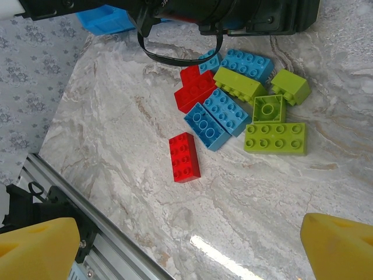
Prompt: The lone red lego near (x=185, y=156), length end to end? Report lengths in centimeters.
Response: 6.6 centimeters

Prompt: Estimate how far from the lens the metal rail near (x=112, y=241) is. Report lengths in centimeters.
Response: 37.4 centimeters

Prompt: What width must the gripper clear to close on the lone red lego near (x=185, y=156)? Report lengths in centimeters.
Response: 3.6 centimeters

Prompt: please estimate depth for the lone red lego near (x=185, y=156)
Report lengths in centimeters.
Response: 30.4 centimeters

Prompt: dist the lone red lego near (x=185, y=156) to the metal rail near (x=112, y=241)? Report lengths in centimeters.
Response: 20.1 centimeters

